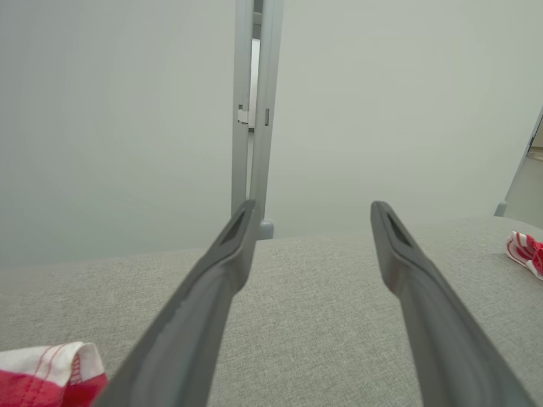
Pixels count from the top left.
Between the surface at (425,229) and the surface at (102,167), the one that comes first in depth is the surface at (425,229).
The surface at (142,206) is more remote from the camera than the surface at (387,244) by 0.525 m.
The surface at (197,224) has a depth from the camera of 0.659 m.
